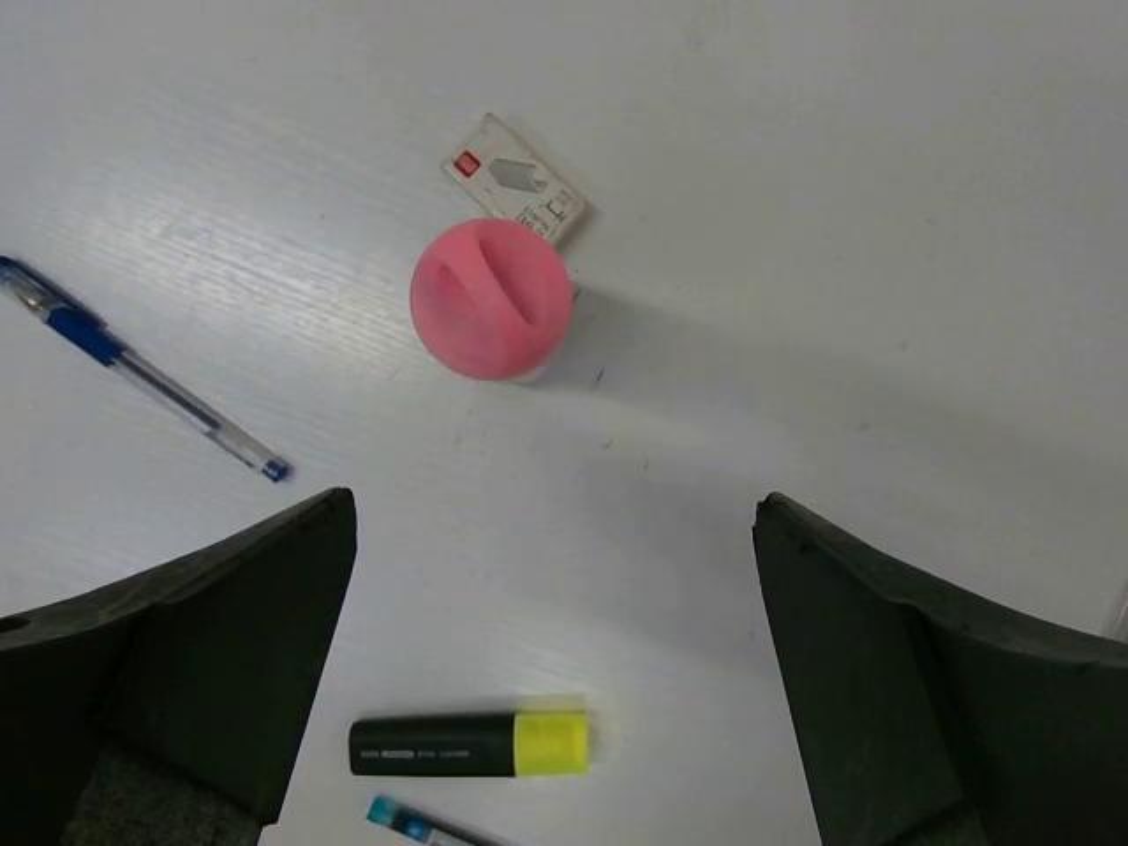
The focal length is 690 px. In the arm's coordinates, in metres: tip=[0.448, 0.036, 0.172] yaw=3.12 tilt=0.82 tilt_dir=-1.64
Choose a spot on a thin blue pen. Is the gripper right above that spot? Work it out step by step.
Thin blue pen: at (22, 282)
Where the gripper would land: (550, 443)
Error right in the picture ≈ -0.219 m
Error up in the picture ≈ 0.068 m
Picture right, in the arm's axes = (cos(yaw), sin(yaw)) = (cos(3.12), sin(3.12)) = (-1.000, 0.022)
Picture up, in the arm's axes = (-sin(yaw), cos(yaw)) = (-0.022, -1.000)
Move = error right × picture right + error up × picture up = -0.219 × (-1.000, 0.022) + 0.068 × (-0.022, -1.000) = (0.218, -0.073) m
Goal = tip + move = (0.448, 0.036) + (0.218, -0.073) = (0.666, -0.037) m
Distance to move = √(0.218² + (-0.073)²) = 0.230 m
Lined up (within 0.02 m)? 0.230 ≥ 0.02, so no
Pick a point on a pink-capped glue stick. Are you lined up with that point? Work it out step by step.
Pink-capped glue stick: at (490, 286)
Where the gripper would land: (550, 443)
Error right in the picture ≈ -0.014 m
Error up in the picture ≈ 0.050 m
Picture right, in the arm's axes = (cos(yaw), sin(yaw)) = (cos(3.12), sin(3.12)) = (-1.000, 0.022)
Picture up, in the arm's axes = (-sin(yaw), cos(yaw)) = (-0.022, -1.000)
Move = error right × picture right + error up × picture up = -0.014 × (-1.000, 0.022) + 0.050 × (-0.022, -1.000) = (0.013, -0.050) m
Goal = tip + move = (0.448, 0.036) + (0.013, -0.050) = (0.461, -0.014) m
Distance to move = √(0.013² + (-0.050)²) = 0.052 m
Lined up (within 0.02 m)? 0.052 ≥ 0.02, so no
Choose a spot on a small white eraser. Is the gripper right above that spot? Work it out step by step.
Small white eraser: at (496, 166)
Where the gripper would land: (550, 443)
Error right in the picture ≈ -0.021 m
Error up in the picture ≈ 0.114 m
Picture right, in the arm's axes = (cos(yaw), sin(yaw)) = (cos(3.12), sin(3.12)) = (-1.000, 0.022)
Picture up, in the arm's axes = (-sin(yaw), cos(yaw)) = (-0.022, -1.000)
Move = error right × picture right + error up × picture up = -0.021 × (-1.000, 0.022) + 0.114 × (-0.022, -1.000) = (0.018, -0.114) m
Goal = tip + move = (0.448, 0.036) + (0.018, -0.114) = (0.466, -0.078) m
Distance to move = √(0.018² + (-0.114)²) = 0.115 m
Lined up (within 0.02 m)? 0.115 ≥ 0.02, so no
